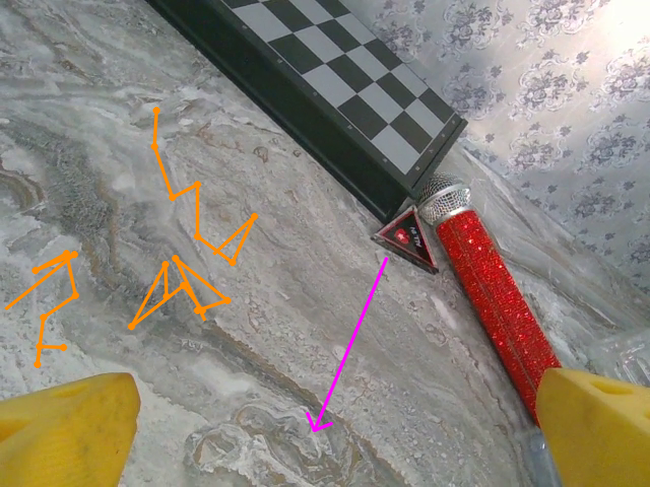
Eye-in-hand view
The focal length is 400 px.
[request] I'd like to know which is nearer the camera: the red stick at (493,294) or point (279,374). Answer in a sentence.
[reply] From the camera's viewpoint, the closer of the red stick at (493,294) and point (279,374) is point (279,374).
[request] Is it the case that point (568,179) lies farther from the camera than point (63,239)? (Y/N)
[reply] Y
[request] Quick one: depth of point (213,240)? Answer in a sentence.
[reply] The z-distance from the camera to point (213,240) is 260 mm.
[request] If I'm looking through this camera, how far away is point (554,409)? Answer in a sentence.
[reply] The camera sees point (554,409) at a depth of 85 mm.
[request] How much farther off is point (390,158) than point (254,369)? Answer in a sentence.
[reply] Relative to point (254,369), point (390,158) is further back by 102 mm.
